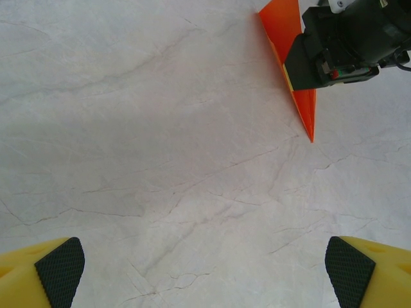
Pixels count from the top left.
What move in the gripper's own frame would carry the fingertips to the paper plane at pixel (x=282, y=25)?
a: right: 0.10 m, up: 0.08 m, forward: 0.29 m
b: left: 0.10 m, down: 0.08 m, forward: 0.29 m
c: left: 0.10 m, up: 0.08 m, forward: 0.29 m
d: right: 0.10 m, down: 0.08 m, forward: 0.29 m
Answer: a
